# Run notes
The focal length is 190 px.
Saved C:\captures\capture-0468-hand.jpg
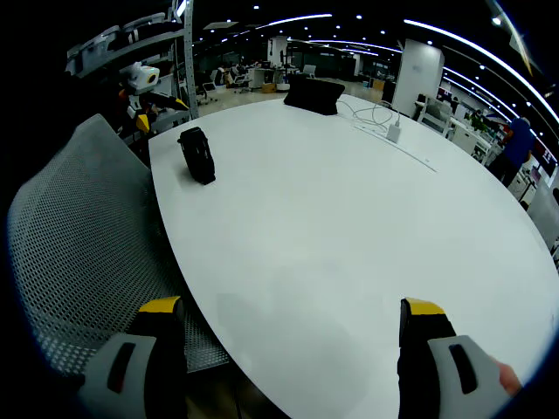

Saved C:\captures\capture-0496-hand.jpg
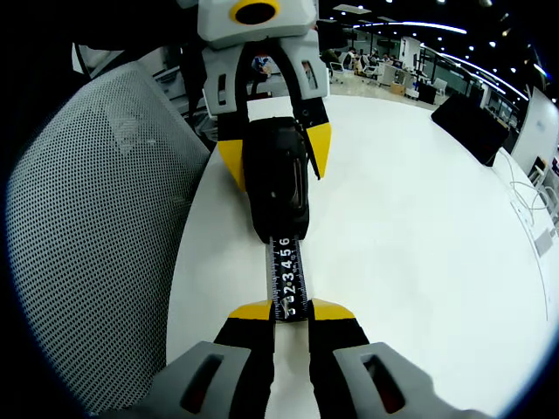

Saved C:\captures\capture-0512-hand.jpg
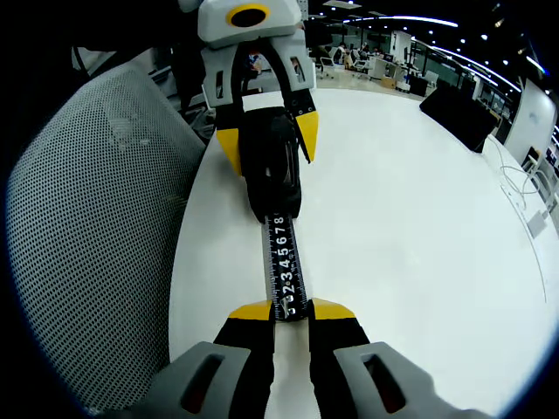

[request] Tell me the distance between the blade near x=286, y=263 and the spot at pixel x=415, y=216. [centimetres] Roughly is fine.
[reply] approximately 15 centimetres
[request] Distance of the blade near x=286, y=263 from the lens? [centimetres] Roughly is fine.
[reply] approximately 14 centimetres
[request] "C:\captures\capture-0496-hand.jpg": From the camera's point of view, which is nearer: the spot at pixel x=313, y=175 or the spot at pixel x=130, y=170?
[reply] the spot at pixel x=130, y=170
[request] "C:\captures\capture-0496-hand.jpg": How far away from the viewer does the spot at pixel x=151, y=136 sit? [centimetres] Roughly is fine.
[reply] approximately 16 centimetres
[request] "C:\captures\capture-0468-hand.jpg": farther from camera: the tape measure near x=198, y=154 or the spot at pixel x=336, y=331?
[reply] the tape measure near x=198, y=154
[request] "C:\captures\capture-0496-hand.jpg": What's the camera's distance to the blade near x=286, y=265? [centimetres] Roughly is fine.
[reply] approximately 13 centimetres
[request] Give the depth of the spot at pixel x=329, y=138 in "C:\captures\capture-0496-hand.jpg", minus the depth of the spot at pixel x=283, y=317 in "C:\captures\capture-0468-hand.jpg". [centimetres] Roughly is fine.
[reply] -3 centimetres
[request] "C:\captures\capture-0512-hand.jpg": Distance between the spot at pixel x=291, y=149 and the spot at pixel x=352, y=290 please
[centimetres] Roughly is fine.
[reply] approximately 12 centimetres
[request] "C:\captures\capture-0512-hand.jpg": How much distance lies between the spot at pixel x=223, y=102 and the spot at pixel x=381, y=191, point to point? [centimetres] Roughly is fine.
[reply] approximately 18 centimetres
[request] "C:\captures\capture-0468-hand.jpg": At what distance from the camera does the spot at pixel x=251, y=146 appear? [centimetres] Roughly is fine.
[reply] approximately 40 centimetres
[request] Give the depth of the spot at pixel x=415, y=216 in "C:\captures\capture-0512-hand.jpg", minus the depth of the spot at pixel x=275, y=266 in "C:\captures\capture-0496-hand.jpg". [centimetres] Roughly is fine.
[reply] 3 centimetres
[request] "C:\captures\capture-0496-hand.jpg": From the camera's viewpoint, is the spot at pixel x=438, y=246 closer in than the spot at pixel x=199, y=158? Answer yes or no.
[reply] yes
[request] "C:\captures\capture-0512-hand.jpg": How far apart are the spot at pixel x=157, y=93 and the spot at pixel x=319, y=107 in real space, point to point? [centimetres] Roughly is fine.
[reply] approximately 31 centimetres
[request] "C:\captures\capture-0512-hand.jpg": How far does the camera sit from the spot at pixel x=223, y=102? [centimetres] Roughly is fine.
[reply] approximately 13 centimetres
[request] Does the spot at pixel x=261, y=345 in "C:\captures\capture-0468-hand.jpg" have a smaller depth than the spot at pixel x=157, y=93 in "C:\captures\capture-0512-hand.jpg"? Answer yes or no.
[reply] yes
